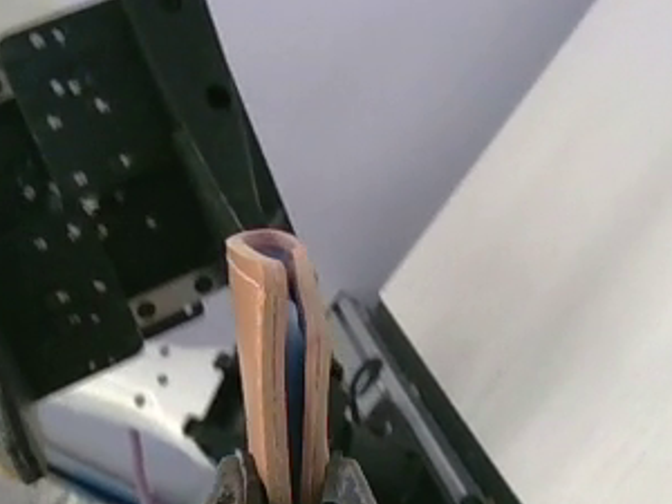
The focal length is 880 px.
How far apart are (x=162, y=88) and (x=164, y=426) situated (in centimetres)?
32.6

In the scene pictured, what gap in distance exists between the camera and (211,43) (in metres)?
0.24

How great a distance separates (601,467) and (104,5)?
1.119 feet

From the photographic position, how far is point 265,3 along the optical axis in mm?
779

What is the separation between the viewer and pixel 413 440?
604mm

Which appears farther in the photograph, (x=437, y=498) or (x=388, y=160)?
(x=388, y=160)

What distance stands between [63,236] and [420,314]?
1.640ft

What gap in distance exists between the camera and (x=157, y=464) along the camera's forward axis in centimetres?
89.4

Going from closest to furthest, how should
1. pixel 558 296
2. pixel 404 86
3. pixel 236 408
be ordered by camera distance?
pixel 236 408, pixel 558 296, pixel 404 86

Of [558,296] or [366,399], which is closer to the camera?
[558,296]

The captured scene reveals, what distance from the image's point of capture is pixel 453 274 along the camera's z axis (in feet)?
2.30

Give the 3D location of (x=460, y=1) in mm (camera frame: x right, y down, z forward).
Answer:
(110, -220, 811)

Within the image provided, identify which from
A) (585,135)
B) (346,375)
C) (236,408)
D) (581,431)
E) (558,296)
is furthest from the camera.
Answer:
(346,375)

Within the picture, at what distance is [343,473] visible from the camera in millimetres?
130

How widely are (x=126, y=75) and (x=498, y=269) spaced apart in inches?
17.54

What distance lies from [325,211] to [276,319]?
729mm

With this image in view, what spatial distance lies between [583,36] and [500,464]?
385 millimetres

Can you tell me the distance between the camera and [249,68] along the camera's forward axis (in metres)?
0.79

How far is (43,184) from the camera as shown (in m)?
0.23

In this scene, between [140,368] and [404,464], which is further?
[404,464]

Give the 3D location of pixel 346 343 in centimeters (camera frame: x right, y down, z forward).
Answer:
(0.9, 8.4, 79.6)

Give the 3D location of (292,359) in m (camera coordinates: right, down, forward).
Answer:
(-0.006, 0.015, 0.118)

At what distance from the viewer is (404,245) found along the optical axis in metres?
0.87
